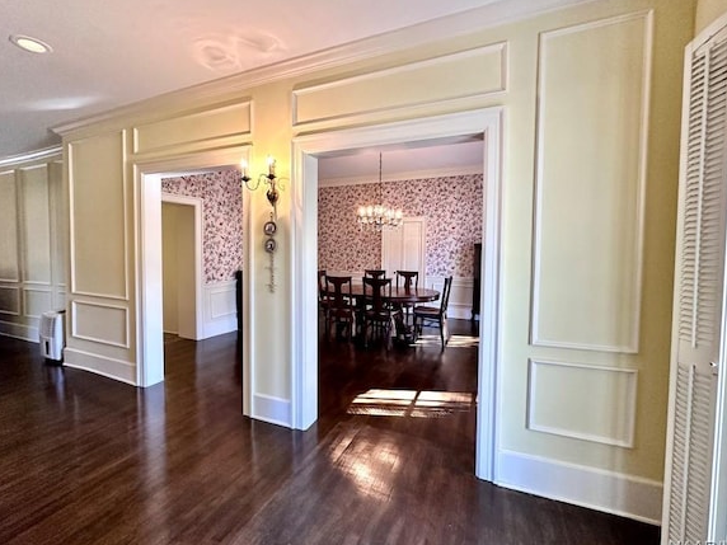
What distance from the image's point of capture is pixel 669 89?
177 centimetres

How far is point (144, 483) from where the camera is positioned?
2.17 meters

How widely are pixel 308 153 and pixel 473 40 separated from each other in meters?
1.29

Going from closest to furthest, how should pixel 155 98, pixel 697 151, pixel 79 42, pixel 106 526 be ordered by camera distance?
pixel 697 151 → pixel 106 526 → pixel 79 42 → pixel 155 98

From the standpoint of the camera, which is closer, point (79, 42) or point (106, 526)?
point (106, 526)

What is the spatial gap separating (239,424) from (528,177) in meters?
2.76

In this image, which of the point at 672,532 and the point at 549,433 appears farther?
the point at 549,433

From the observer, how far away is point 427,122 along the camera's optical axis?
2.23 m

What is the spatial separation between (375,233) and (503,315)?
227 inches

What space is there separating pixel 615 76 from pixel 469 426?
251cm

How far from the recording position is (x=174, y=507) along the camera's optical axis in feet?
6.47

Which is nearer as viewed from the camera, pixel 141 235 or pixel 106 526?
pixel 106 526

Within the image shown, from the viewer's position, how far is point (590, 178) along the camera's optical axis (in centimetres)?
193

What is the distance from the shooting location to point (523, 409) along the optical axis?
2167mm

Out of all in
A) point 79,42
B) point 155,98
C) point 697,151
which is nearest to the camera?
point 697,151

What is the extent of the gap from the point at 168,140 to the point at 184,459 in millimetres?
2696

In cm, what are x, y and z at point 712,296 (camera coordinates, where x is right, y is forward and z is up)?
(133, 140, -9)

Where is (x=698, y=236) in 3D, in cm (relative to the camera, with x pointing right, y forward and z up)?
(136, 148, 15)

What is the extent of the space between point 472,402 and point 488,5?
3045mm

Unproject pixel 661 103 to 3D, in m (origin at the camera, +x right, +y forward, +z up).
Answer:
(1.48, 1.79, 0.85)

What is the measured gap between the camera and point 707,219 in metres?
1.43

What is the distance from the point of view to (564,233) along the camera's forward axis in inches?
78.6

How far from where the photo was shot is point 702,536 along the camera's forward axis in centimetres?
145
